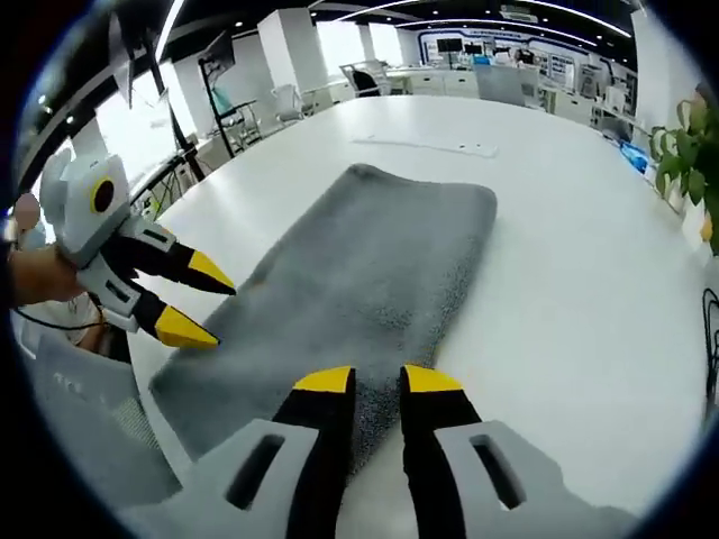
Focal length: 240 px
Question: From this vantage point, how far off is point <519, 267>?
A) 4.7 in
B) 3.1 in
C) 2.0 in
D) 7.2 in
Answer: D

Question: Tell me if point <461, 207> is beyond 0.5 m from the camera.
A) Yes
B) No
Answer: B

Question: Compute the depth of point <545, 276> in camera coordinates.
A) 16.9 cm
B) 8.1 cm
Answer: A

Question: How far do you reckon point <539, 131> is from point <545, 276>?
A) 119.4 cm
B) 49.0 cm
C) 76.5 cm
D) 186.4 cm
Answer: B

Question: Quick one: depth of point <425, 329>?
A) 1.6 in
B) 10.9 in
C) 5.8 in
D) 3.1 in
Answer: C

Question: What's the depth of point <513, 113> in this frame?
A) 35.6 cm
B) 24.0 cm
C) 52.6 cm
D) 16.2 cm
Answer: C

